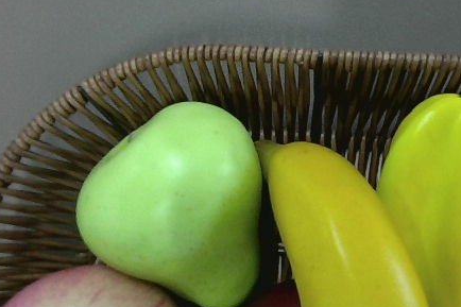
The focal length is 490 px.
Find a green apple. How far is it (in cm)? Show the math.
Position in the image: (170, 203)
Opposite edges: (148, 279), (222, 110)
Apparent size = √((222 - 148)² + (279 - 110)²) = 184 px
Actual size ≈ 7.0 cm
Distance from the camera = focal length · actual size / apparent size = 490 · 7.0 / 184 = 18.6 cm
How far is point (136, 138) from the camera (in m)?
0.186
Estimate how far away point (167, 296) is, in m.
0.194
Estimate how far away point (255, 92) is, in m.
0.221
